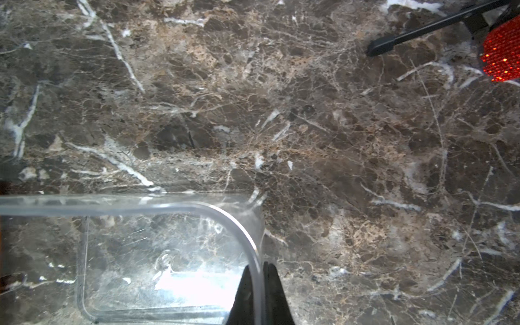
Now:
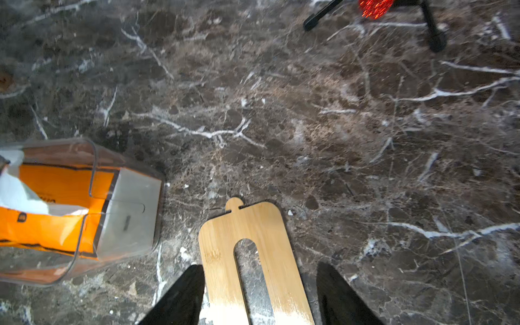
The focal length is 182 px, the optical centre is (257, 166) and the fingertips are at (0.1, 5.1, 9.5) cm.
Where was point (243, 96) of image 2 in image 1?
[258, 150]
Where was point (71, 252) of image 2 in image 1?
out of view
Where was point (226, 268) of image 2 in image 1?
out of view
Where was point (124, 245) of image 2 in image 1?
out of view
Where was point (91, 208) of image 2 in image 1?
out of view
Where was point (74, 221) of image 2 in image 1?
out of view
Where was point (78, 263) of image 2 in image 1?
out of view
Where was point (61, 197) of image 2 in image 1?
out of view
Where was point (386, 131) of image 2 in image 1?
[456, 249]
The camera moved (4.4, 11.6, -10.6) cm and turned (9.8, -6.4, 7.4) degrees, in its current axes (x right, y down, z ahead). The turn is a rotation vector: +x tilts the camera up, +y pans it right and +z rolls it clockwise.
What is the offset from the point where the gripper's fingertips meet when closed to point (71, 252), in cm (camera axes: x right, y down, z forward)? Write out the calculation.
Match in image 1: out of view, so can't triangulate
Depth ~ 17.4 cm
Right of the camera ~ -17.9 cm
Down from the camera ~ 7.6 cm
From the fingertips = (right, down, depth) - fingertips = (-17.9, 7.6, 17.4) - (0.1, 5.1, 9.5) = (-18.0, 2.5, 7.9) cm
If I closed now, would that point be between the fingertips? no
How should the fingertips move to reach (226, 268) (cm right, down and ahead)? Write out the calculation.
Match in image 1: out of view, so can't triangulate
Depth ~ 22.3 cm
Right of the camera ~ -3.9 cm
Down from the camera ~ 11.6 cm
From the fingertips = (right, down, depth) - fingertips = (-3.9, 11.6, 22.3) - (0.1, 5.1, 9.5) = (-4.0, 6.5, 12.8) cm
If I closed now, would that point be between the fingertips? no
